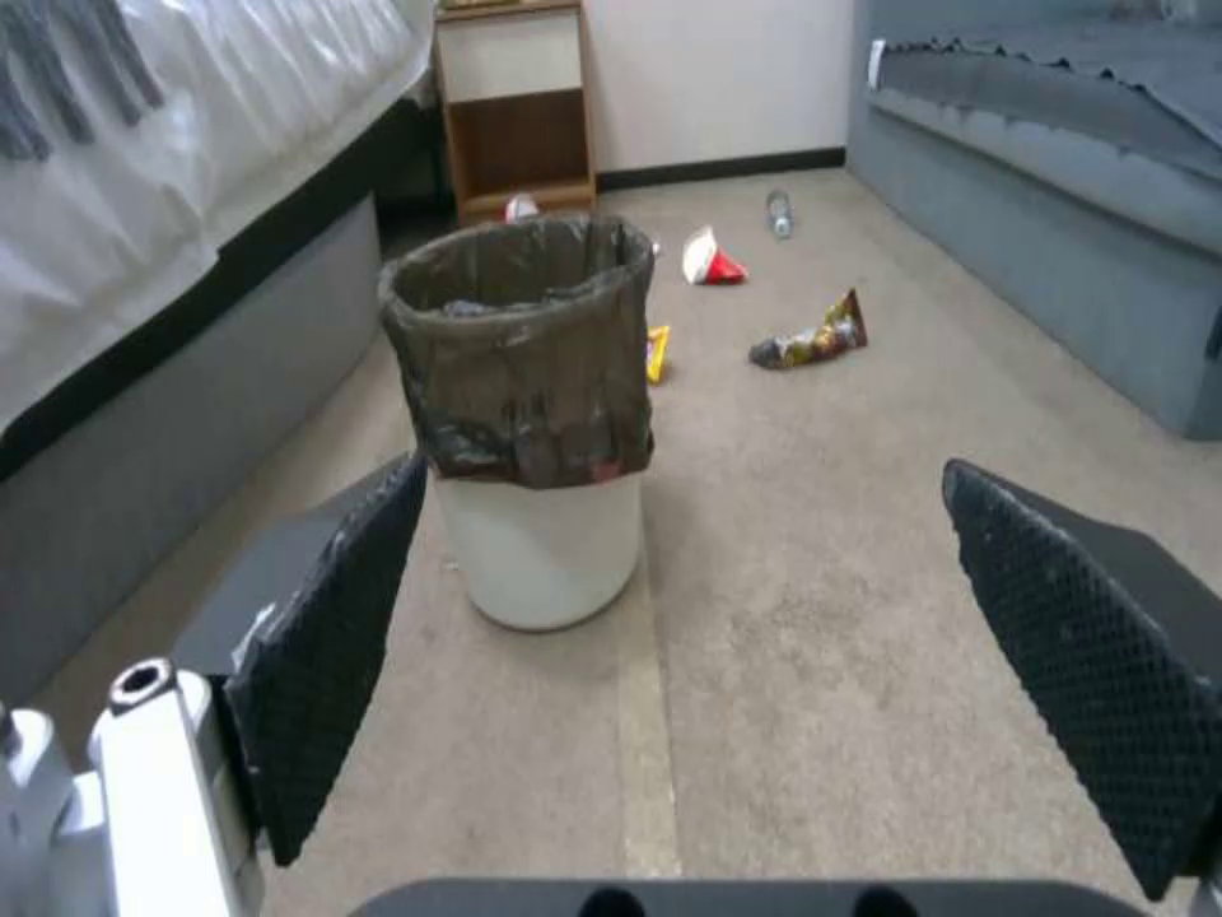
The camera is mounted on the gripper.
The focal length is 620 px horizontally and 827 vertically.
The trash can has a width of 20.2 centimetres.
